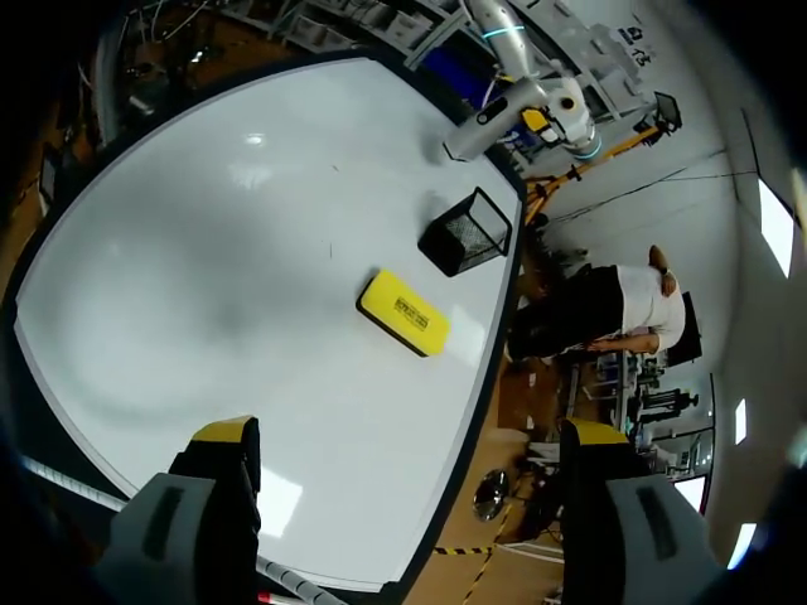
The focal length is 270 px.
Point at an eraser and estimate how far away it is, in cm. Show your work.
Location: (404, 311)
Edge pixels: (367, 285), (444, 343)
Apparent size = sqrt((444 - 367)^2 + (343 - 285)^2) = 96 px
Real size: about 11.2 cm
Depth = focal length * real size / apparent size = 270 * 11.2 / 96 = 31.5 cm
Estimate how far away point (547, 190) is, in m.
1.647
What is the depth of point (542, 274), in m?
2.455
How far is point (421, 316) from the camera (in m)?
0.300
